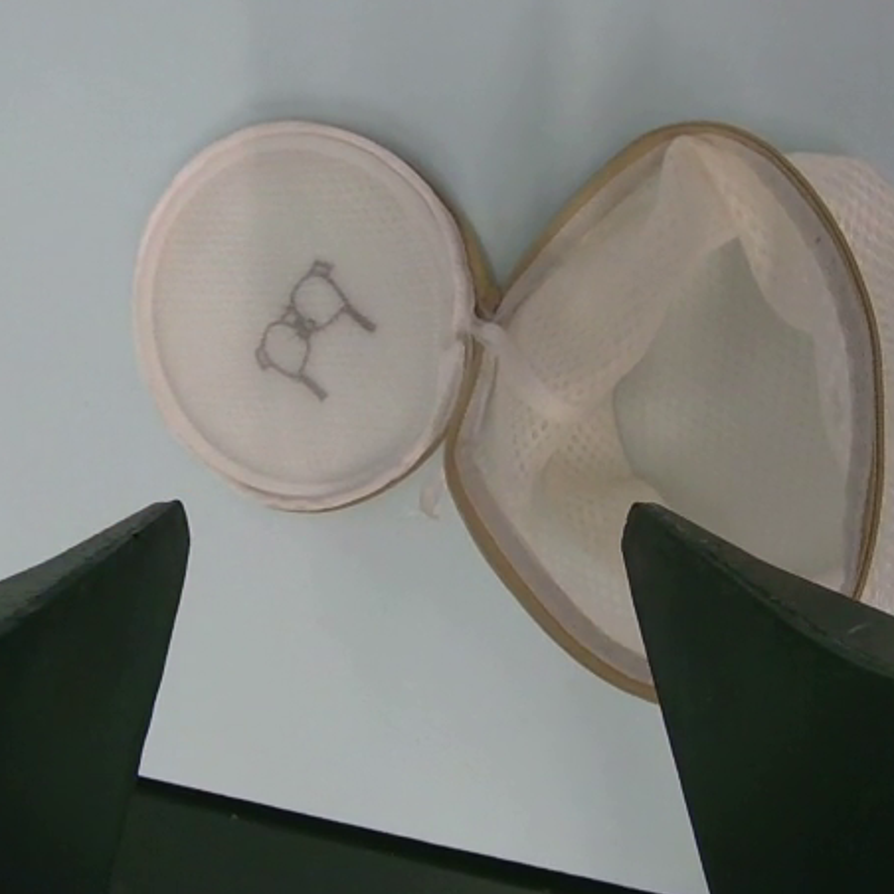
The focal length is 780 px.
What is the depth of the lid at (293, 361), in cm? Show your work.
Physical size ≈ 16.2 cm
Edge pixels: (270, 504), (332, 129)
Size in the image = sqrt((332 - 270)^2 + (504 - 129)^2) = 380 px
Distance from the camera = focal length * physical size / size in the image = 780 * 16.2 / 380 = 33.3 cm
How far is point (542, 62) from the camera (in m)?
0.281
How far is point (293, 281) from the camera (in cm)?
32.9
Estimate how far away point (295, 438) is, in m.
0.344
